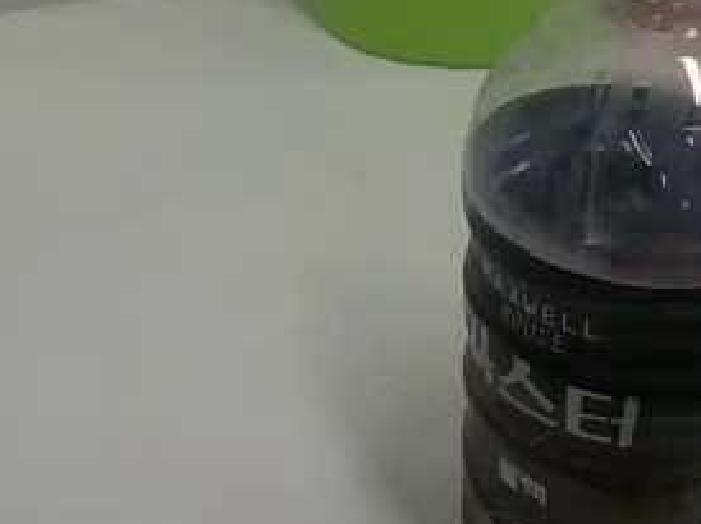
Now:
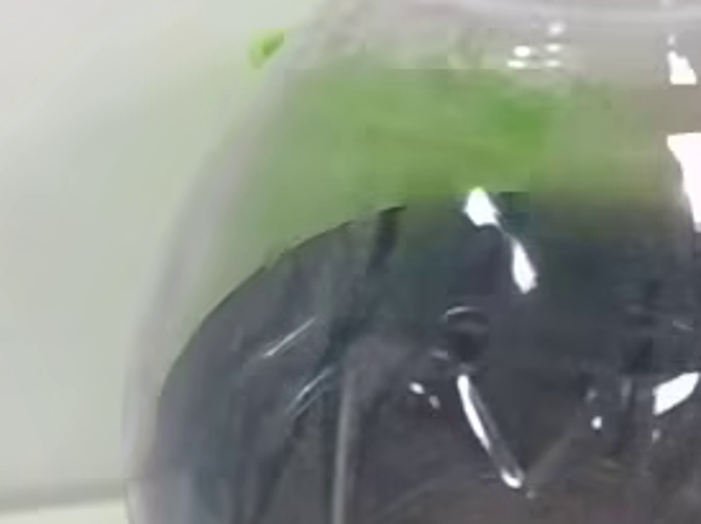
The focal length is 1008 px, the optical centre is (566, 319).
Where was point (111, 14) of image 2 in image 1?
out of view
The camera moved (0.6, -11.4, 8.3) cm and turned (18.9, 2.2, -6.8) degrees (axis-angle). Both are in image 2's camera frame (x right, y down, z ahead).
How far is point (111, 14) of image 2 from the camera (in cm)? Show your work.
Same point in image 1: out of view, so can't triangulate
Depth ~ 38.5 cm
